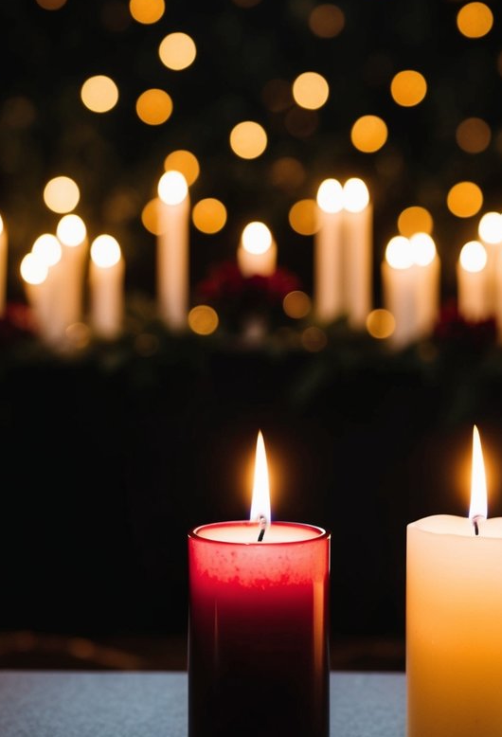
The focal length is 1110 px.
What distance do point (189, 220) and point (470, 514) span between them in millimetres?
3662

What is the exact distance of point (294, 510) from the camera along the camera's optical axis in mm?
2804

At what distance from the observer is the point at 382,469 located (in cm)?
280

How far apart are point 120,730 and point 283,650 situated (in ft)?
0.45

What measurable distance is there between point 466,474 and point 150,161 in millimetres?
1852

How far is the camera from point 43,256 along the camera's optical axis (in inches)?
117

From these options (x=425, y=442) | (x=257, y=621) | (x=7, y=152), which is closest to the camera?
(x=257, y=621)

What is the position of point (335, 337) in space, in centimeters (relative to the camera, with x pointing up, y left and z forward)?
(8, -21, 268)

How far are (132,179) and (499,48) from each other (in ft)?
4.84

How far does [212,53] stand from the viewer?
4155 millimetres

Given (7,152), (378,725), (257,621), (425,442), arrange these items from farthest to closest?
(7,152)
(425,442)
(378,725)
(257,621)

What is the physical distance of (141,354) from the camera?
2.69 meters

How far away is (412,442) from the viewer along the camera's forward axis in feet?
9.15

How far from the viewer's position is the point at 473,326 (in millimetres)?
2663

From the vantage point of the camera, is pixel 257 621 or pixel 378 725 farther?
pixel 378 725

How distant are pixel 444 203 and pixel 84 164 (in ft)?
4.35

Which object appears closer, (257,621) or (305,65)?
(257,621)

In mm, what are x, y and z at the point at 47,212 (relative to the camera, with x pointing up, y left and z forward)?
(569, 742, 4016)

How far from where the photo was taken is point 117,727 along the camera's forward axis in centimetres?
59

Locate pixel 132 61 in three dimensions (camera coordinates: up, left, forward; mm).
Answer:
(1169, 452, 4162)

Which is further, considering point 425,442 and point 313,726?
point 425,442

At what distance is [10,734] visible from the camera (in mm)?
578

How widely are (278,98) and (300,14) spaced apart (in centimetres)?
32
